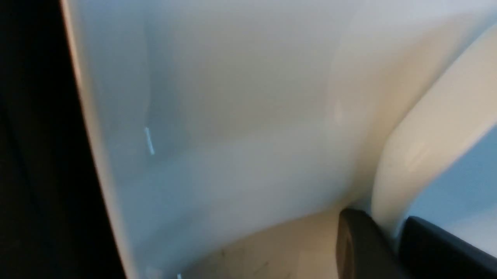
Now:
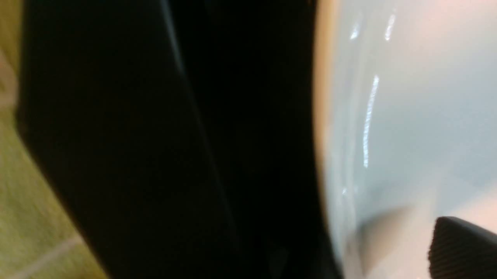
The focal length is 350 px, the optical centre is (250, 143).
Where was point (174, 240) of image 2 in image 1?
out of view
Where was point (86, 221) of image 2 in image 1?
out of view
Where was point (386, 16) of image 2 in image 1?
out of view
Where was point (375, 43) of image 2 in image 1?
out of view
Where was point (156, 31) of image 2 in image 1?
out of view
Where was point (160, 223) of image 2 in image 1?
out of view
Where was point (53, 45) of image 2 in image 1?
out of view
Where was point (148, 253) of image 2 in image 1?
out of view
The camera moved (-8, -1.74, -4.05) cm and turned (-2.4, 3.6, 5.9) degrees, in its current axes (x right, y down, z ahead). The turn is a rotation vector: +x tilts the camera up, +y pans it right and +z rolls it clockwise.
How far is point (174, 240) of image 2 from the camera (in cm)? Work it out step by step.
Match in image 1: out of view, so can't triangulate
Estimated depth ≈ 10.1 cm
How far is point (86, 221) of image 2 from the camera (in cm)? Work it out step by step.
Match in image 1: out of view, so can't triangulate
Estimated depth ≈ 9.1 cm
